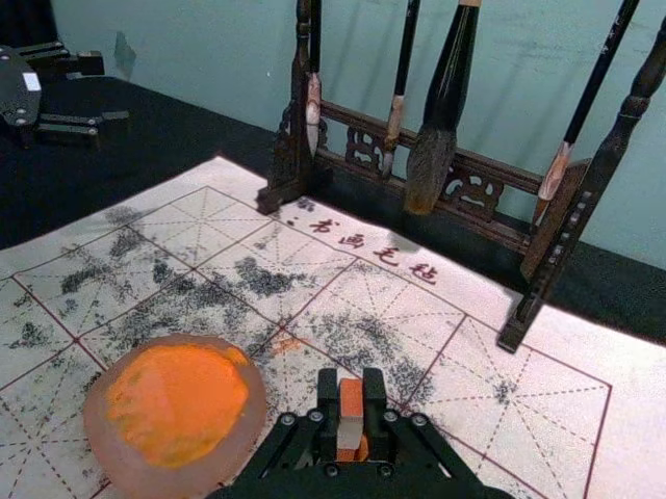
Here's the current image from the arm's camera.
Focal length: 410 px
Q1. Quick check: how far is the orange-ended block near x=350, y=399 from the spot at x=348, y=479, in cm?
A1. 5.2 cm

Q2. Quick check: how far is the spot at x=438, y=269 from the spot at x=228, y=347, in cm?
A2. 18.7 cm

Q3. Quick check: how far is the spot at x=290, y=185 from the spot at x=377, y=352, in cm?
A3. 20.6 cm

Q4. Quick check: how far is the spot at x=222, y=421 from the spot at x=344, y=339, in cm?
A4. 10.2 cm

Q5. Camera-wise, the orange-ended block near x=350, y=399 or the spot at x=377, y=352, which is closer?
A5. the orange-ended block near x=350, y=399

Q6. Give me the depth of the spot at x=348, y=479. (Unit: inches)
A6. 4.1 in

